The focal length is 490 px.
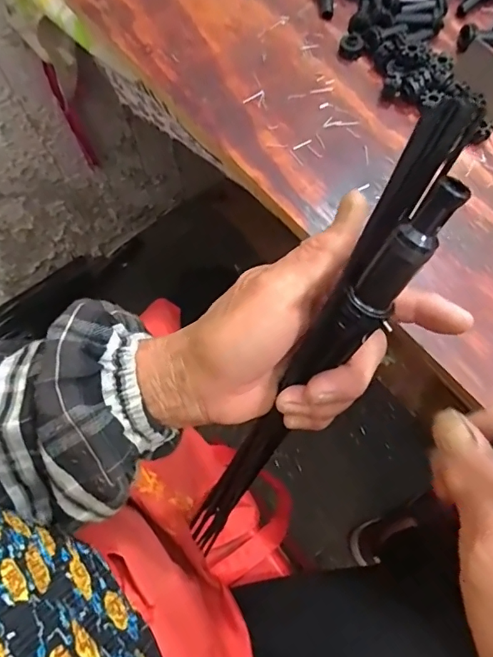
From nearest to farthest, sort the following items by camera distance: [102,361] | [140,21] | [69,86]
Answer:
1. [102,361]
2. [140,21]
3. [69,86]

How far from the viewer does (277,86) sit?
0.391 metres

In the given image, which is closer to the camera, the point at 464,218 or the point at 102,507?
the point at 102,507

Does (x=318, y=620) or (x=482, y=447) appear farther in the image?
(x=318, y=620)

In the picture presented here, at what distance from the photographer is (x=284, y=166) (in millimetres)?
367

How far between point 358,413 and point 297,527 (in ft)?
0.927

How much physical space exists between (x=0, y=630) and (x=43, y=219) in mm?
931

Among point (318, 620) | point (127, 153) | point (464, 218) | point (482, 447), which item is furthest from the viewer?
point (127, 153)

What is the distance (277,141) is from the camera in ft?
1.223

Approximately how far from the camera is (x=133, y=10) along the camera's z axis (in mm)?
425

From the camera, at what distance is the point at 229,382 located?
0.235 metres

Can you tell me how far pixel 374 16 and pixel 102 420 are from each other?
37.9 centimetres

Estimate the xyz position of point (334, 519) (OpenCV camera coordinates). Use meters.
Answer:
(0.188, 0.406, 1.042)

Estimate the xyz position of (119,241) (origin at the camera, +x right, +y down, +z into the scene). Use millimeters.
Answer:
(-323, -223, 1246)

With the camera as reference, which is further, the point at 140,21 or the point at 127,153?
the point at 127,153

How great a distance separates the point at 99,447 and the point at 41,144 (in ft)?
2.547

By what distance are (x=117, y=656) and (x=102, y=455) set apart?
0.110m

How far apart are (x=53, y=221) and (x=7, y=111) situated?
11.29 inches

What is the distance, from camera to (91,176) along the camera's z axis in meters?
0.998

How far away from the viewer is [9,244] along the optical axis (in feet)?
3.229

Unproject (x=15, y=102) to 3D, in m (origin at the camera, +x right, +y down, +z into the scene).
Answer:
(-0.358, -0.352, 0.759)

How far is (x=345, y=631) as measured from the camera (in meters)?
0.491

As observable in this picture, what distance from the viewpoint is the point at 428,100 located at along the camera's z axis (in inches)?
14.68
